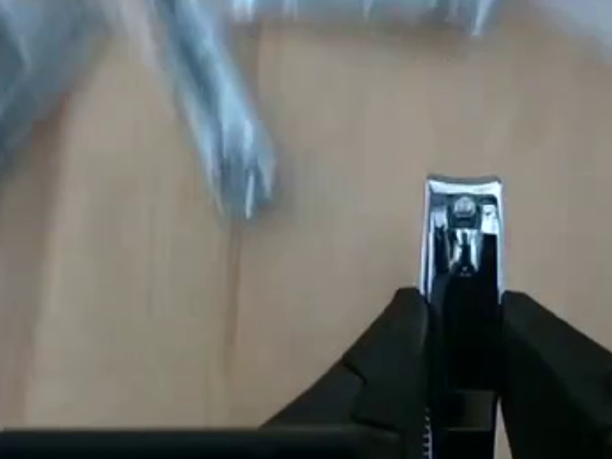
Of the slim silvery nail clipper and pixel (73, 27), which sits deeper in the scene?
pixel (73, 27)
